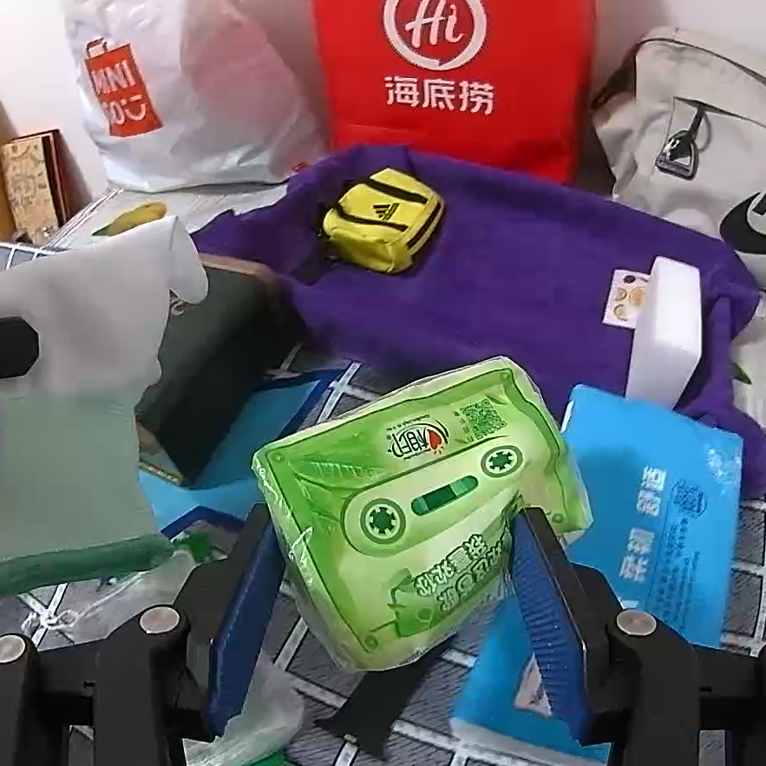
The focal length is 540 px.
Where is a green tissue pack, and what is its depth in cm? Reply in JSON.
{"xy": [394, 502], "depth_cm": 11.0}
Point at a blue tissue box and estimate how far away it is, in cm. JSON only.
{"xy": [658, 474], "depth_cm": 19.7}
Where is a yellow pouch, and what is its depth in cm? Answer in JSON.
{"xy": [384, 220], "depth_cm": 38.3}
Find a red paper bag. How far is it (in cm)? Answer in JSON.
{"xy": [452, 1], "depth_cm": 33.1}
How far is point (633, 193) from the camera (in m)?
0.384
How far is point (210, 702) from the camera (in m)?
0.064
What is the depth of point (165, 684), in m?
0.064
